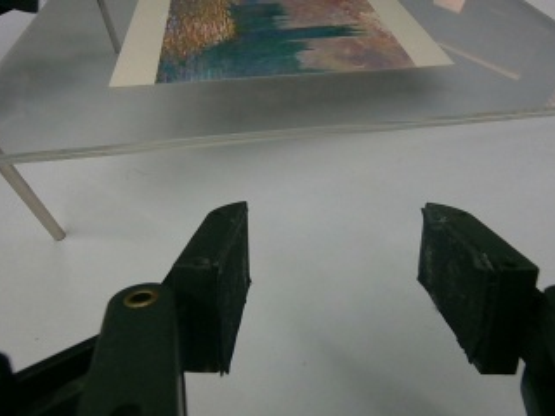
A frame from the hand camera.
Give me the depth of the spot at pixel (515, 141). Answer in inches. About 7.6 inches
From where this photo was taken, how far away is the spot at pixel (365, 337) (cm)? About 14.4 centimeters
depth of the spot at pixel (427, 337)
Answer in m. About 0.139 meters
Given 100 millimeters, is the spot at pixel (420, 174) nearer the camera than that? No
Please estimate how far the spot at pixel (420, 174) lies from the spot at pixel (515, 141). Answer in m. About 0.056 meters
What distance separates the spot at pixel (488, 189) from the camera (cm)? About 17.7 centimeters
